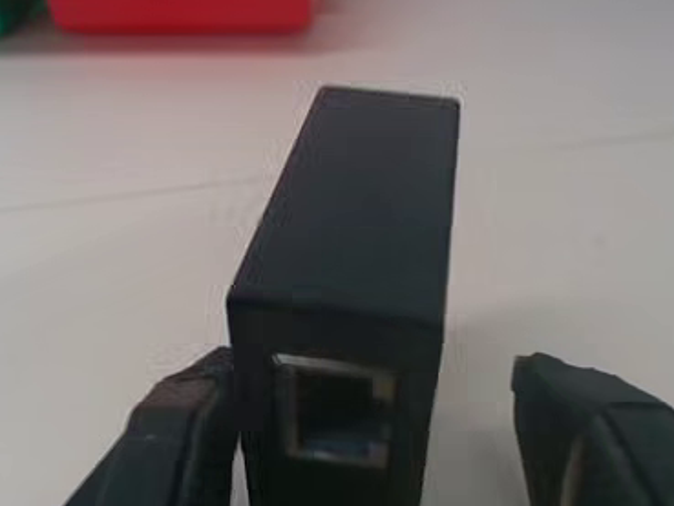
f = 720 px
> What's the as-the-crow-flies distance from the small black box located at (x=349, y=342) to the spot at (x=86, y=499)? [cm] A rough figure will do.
3 cm
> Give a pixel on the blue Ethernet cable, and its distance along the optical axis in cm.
Blue Ethernet cable not visible
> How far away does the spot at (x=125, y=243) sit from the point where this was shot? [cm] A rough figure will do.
17 cm
